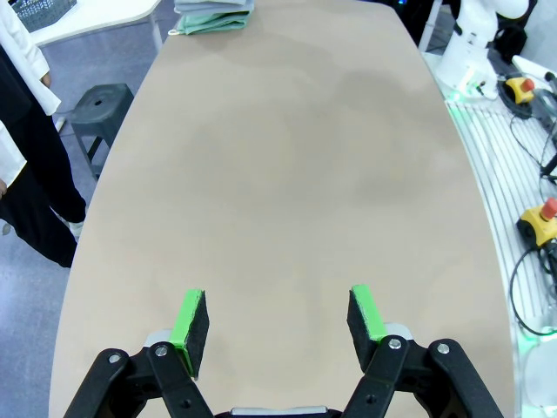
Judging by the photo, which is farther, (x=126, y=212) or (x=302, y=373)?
(x=126, y=212)

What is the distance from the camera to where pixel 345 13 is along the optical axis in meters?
0.71

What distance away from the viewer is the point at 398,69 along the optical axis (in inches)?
22.92

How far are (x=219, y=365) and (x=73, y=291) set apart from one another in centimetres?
21.9

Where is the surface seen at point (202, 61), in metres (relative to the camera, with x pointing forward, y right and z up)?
(0.585, -0.155, 0.315)

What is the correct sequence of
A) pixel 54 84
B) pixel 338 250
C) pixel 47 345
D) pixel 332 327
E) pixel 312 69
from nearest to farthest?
pixel 332 327 < pixel 338 250 < pixel 312 69 < pixel 47 345 < pixel 54 84

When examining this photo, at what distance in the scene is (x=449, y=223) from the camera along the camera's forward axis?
0.41 meters

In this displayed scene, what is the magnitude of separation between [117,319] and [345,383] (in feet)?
0.90

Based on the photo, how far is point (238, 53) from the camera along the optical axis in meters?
0.60

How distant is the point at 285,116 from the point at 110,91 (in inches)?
46.51

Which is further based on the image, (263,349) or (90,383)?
(263,349)

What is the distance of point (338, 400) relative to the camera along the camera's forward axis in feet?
0.97

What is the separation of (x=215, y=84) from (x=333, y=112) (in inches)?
8.77

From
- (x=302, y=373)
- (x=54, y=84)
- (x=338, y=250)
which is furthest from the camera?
(x=54, y=84)

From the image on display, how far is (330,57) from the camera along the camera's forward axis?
0.59 meters

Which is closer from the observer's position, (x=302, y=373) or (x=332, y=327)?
(x=302, y=373)

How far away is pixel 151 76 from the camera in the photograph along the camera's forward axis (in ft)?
1.86

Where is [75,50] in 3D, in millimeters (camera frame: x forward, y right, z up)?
(2262, -1921, 1560)

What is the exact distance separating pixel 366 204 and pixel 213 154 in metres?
0.23

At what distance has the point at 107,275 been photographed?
14.25 inches

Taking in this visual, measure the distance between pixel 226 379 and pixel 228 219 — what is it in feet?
0.65

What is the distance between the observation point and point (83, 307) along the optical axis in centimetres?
33.9

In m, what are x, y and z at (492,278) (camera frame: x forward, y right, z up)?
(0.363, 0.298, -0.089)
